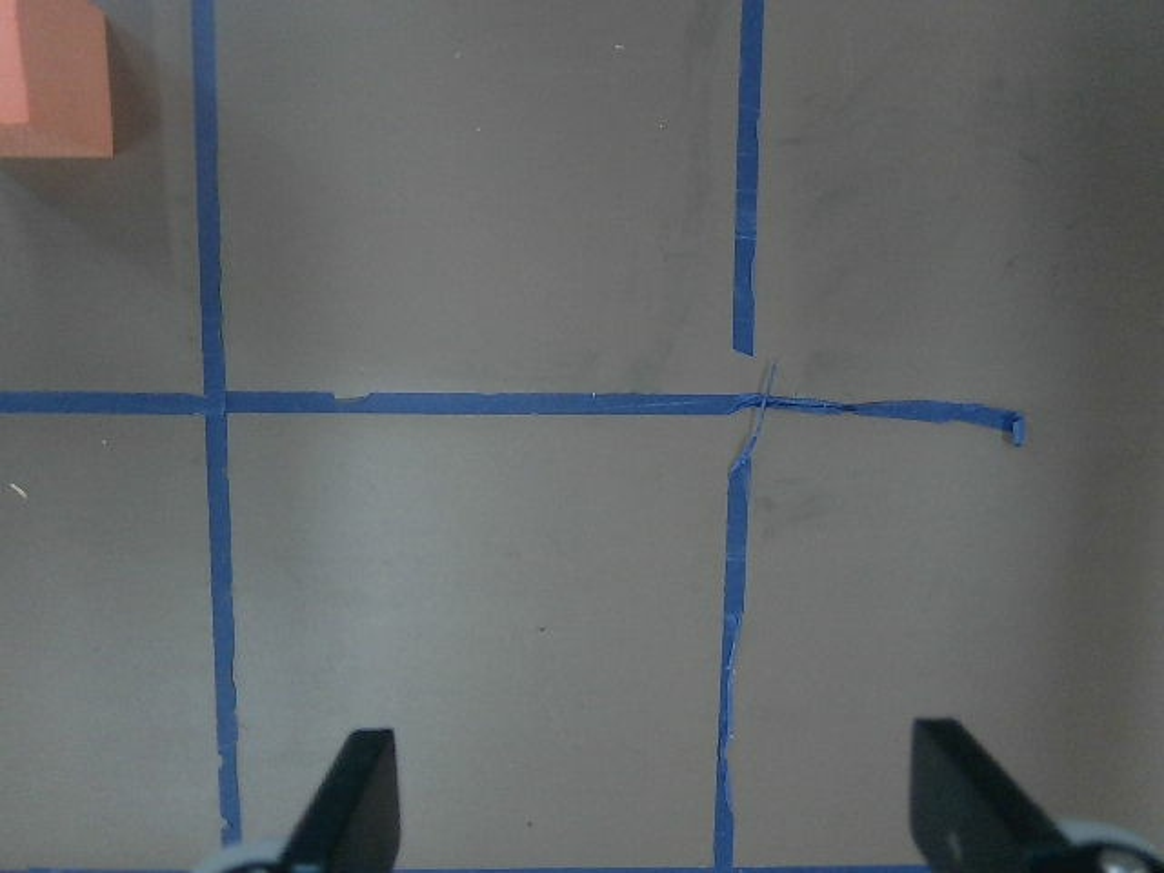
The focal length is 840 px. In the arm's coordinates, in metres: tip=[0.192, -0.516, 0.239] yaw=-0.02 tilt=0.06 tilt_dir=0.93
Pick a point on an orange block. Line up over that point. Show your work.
Orange block: at (55, 59)
Where the gripper would land: (598, 532)
Offset right in the image ≈ -0.214 m
Offset up in the image ≈ 0.205 m
Image right, in the arm's axes = (cos(yaw), sin(yaw)) = (cos(-0.02), sin(-0.02)) = (1.000, -0.020)
Image up, in the arm's axes = (-sin(yaw), cos(yaw)) = (0.020, 1.000)
Move = offset right × image right + offset up × image up = -0.214 × (1.000, -0.020) + 0.205 × (0.020, 1.000) = (-0.210, 0.209) m
New position = tip + move = (0.192, -0.516) + (-0.210, 0.209) = (-0.018, -0.307) m
Distance to move = √((-0.210)² + 0.209²) = 0.296 m
Lined up already (within 0.02 m)? 0.296 ≥ 0.02, so no
